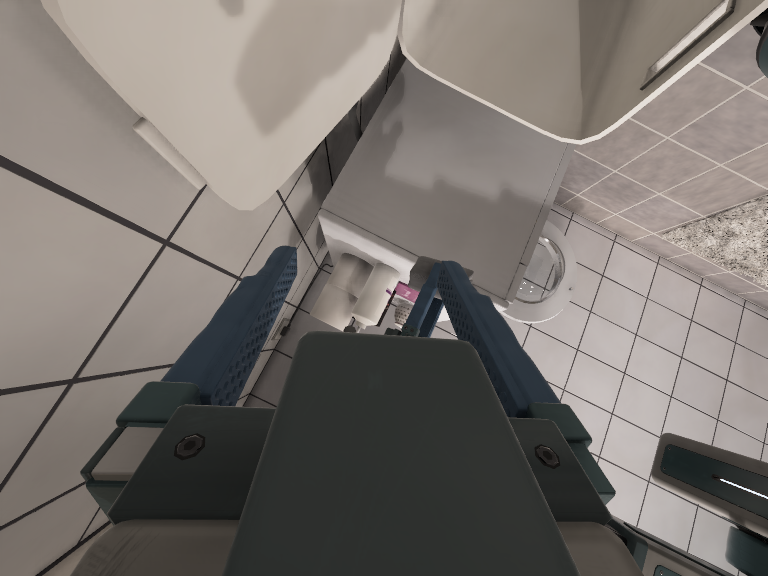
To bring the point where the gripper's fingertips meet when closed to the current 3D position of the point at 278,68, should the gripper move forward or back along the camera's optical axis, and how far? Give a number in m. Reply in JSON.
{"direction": "forward", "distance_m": 0.144}

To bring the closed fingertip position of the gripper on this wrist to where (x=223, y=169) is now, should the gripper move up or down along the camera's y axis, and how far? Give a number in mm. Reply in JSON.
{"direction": "up", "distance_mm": 124}

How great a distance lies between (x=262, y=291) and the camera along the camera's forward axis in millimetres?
117

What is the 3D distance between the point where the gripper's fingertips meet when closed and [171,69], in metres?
0.227

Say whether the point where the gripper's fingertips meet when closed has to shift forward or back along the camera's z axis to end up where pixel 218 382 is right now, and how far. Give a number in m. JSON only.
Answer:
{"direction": "back", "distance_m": 0.091}

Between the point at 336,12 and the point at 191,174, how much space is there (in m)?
0.245

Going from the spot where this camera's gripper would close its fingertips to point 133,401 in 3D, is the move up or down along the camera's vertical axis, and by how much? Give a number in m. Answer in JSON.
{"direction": "down", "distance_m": 0.038}

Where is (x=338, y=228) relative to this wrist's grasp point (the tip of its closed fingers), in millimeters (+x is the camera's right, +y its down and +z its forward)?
(-92, -119, 478)

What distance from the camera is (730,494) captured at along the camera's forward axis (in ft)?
1.330

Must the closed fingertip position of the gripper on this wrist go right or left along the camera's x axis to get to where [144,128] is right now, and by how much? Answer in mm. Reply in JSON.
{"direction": "left", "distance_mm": 187}

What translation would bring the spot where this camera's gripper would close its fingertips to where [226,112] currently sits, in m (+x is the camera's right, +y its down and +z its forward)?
(-0.148, -0.162, 0.123)

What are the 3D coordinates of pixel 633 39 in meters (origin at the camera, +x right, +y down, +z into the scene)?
(0.422, -0.421, 0.496)

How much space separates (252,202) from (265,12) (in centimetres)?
22.1

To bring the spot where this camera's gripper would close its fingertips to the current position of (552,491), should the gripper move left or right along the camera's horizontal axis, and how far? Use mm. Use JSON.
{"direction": "right", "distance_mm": 38}

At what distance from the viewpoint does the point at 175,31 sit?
212mm

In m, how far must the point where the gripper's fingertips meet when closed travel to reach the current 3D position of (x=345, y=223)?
0.489

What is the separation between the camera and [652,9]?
0.480m

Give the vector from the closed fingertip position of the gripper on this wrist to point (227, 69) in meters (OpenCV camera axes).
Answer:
(-0.133, -0.185, 0.096)

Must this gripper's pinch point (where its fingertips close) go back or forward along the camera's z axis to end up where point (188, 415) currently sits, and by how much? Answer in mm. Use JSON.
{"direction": "back", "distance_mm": 111}

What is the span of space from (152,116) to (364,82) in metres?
0.353
